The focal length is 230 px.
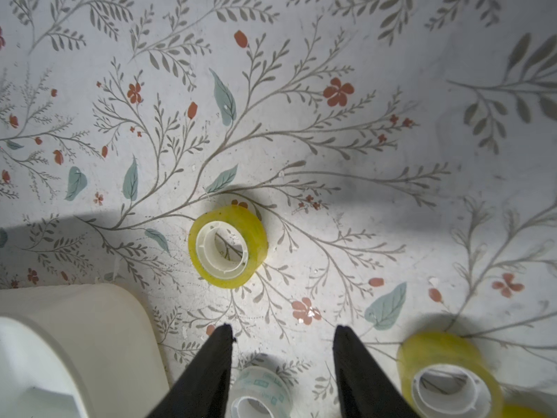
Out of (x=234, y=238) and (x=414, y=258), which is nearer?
(x=414, y=258)

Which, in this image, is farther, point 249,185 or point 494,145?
point 249,185

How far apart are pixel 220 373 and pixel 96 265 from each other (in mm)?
193

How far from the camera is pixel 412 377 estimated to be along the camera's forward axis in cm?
12.5

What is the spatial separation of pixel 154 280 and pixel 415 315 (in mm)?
190

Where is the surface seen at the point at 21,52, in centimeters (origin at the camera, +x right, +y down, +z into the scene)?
(-20.5, -11.7, 19.1)

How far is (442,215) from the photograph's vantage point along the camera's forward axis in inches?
4.74

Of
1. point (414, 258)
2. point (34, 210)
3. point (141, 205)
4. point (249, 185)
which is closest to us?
point (414, 258)

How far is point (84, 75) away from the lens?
6.93 inches

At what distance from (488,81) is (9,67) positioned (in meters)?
0.338

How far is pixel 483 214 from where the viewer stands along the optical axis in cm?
11.4

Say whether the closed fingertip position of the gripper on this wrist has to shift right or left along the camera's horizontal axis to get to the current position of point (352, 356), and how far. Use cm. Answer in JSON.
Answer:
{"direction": "right", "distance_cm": 2.0}

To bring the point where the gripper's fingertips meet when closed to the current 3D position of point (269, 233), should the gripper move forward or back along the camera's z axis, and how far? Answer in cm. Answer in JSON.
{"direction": "forward", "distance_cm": 5.8}

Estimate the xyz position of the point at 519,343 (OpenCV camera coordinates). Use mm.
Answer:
(128, 66, 121)

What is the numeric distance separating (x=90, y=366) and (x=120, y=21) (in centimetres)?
20.4

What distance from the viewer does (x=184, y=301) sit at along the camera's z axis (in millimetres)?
189

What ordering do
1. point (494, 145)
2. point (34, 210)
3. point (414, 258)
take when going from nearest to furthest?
1. point (494, 145)
2. point (414, 258)
3. point (34, 210)

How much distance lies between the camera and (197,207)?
16.8 cm

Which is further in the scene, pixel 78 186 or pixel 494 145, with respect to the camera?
pixel 78 186

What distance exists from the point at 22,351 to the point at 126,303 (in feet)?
0.669

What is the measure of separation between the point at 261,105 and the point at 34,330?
0.178m

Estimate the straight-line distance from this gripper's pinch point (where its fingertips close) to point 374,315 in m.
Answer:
0.073

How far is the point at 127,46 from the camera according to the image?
0.525 ft

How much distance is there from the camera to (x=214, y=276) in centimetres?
15.2

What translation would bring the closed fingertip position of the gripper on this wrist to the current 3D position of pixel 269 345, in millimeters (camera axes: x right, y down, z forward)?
(-10, 43, 76)

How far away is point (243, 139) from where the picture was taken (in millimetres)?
147

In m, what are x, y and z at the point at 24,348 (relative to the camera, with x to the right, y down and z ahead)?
(-0.283, 0.145, 0.273)
